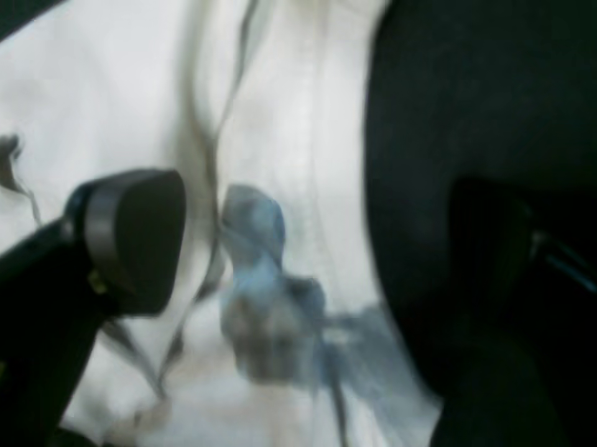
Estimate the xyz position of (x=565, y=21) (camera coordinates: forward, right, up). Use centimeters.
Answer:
(9.0, 7.4, 5.6)

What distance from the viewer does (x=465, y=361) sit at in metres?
0.122

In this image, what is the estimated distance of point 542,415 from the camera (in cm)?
11.5

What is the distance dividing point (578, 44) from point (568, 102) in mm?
15

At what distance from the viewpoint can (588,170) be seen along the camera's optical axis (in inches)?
3.68

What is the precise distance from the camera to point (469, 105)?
0.103 meters

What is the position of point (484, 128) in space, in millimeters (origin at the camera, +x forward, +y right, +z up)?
(102, 57, 29)

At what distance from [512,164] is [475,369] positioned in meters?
0.076

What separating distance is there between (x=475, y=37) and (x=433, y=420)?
0.441 ft

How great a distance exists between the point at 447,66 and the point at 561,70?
3.1 cm

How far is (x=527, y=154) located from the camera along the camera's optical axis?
0.310 feet

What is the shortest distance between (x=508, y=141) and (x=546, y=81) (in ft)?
0.063

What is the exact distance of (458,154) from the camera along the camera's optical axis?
10.1cm

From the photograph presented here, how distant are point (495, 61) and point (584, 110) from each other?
1.12 inches

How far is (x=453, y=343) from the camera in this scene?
4.78 inches

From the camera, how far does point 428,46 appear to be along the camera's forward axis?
0.103 m

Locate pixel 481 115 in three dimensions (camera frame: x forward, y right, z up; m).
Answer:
(0.102, 0.056, 0.033)

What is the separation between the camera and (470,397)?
0.411ft
